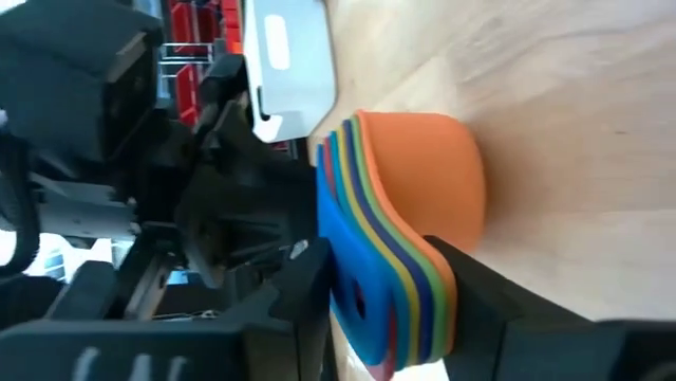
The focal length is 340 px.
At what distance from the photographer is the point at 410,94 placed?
22.8cm

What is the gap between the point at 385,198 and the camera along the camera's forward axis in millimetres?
96

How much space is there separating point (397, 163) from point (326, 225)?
40 millimetres

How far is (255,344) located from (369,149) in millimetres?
79

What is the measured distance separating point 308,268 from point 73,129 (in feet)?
0.378

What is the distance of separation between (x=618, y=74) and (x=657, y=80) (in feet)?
0.037

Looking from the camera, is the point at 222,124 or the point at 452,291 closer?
the point at 452,291

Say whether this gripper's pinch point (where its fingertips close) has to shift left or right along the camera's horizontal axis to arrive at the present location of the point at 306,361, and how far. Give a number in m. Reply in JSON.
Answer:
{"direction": "left", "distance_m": 0.017}

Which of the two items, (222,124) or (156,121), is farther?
(222,124)

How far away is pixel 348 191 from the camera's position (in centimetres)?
9.9

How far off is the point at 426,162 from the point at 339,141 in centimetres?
3.7

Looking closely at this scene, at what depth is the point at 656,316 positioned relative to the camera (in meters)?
0.105

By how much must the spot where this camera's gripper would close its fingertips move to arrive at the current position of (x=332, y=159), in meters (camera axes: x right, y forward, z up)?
(-0.013, 0.003, 0.029)

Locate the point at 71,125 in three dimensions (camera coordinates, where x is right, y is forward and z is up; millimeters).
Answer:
(-103, 129, 26)

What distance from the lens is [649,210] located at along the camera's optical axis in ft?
0.339

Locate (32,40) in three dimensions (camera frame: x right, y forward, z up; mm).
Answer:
(-100, 110, 49)

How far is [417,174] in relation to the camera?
130 mm

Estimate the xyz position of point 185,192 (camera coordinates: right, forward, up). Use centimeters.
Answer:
(-6.6, 14.5, 0.0)

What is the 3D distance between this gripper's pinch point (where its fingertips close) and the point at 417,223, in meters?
0.031

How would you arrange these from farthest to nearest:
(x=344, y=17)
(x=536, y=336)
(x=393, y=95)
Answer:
(x=344, y=17), (x=393, y=95), (x=536, y=336)

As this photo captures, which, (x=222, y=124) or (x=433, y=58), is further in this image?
(x=433, y=58)

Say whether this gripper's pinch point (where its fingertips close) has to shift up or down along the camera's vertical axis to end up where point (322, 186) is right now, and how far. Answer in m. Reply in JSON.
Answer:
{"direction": "up", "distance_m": 0.020}

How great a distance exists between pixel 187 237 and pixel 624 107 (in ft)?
0.530

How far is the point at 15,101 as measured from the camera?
0.125 meters

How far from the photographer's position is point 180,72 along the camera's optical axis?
430.1cm

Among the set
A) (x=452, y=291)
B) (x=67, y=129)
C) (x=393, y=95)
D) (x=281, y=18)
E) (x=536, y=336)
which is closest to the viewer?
(x=536, y=336)

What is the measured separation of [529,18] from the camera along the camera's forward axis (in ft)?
0.444
